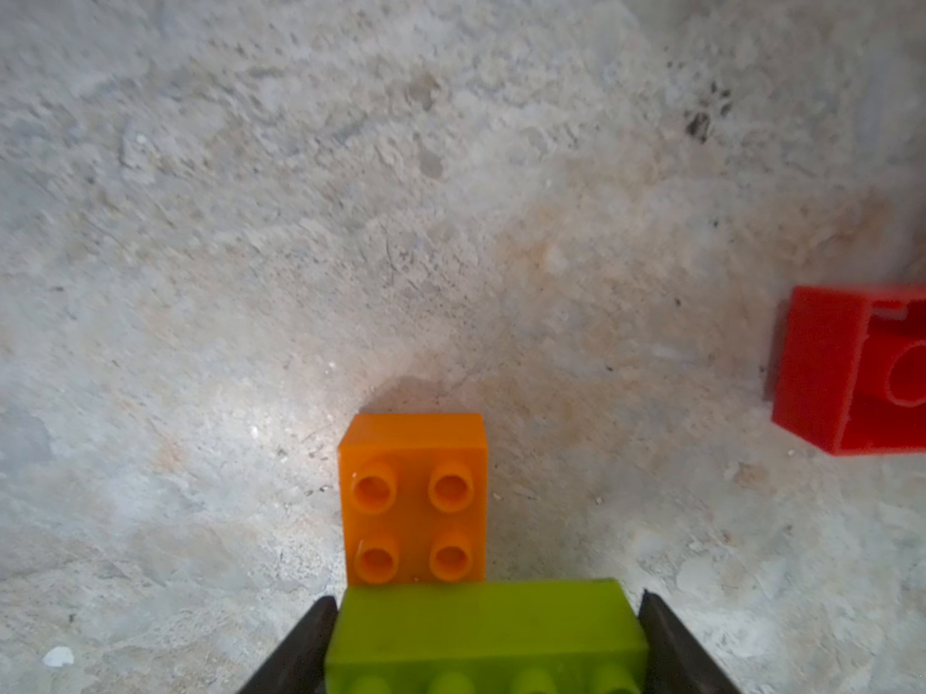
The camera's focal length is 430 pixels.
- In top-left-origin pixel coordinates, is the y of the lime lego brick @ (x=482, y=653) minus the y of the orange brick @ (x=413, y=495) positive or negative?
- Positive
- Sweeping a ruler's edge bottom-to-top across the picture, which object does it meet first, the lime lego brick @ (x=482, y=653) or the orange brick @ (x=413, y=495)?
- The lime lego brick
